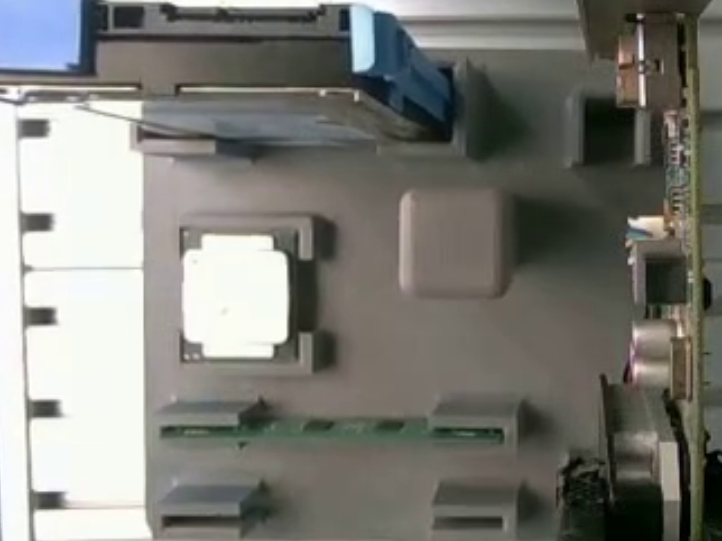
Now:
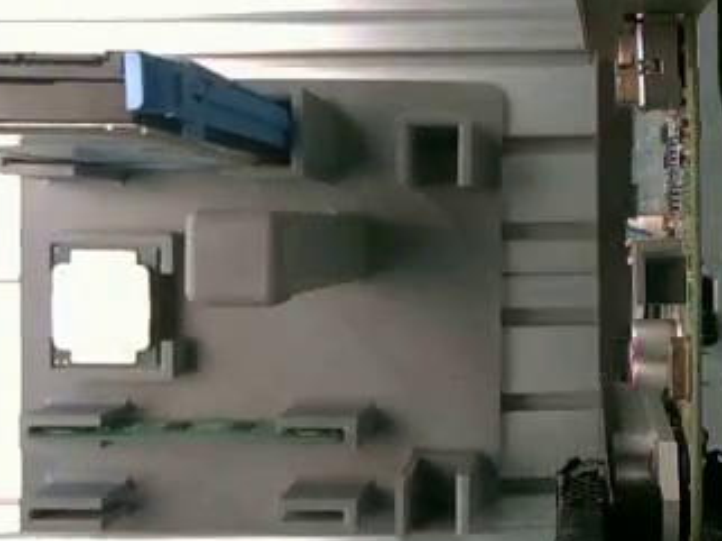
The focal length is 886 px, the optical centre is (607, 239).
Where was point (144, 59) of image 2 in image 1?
[373, 14]
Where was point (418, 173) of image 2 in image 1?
[585, 152]
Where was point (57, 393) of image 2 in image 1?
[184, 390]
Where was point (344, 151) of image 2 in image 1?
[490, 129]
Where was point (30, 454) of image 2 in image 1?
[157, 456]
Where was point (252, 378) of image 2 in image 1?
[393, 373]
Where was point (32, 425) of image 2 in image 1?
[164, 424]
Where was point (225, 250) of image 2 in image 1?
[448, 234]
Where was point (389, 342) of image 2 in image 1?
[541, 334]
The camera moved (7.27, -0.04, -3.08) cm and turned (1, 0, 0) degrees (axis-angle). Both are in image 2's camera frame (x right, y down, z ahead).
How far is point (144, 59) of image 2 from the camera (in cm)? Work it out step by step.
Same point in image 1: (373, 14)
Lens distortion: small
With the camera's turn undone = (373, 14) rotated by (-1, 0, 0) degrees = (374, 30)
Disparity in x = 374 - 144 = 230 px
Pixels from centre = 374 - 607 = -233 px
Depth = (focal length * move right - pixels from centre * move ahead) / disparity = (886 * 7.27 - (-233) * (-3.08)) / 230 = (6441.22 - 717.64) / 230 = 5723.58 / 230 = 24.9 cm
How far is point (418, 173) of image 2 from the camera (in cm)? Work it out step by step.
Same point in image 1: (585, 152)
Lens distortion: small
With the camera's turn undone = (585, 152) rotated by (-1, 0, 0) degrees = (585, 168)
Disparity in x = 585 - 418 = 167 px
Pixels from centre = 585 - 607 = -22 px
Depth = (focal length * move right - pixels from centre * move ahead) / disparity = (886 * 7.27 - (-22) * (-3.08)) / 167 = (6441.22 - 67.76) / 167 = 6373.46 / 167 = 38.2 cm
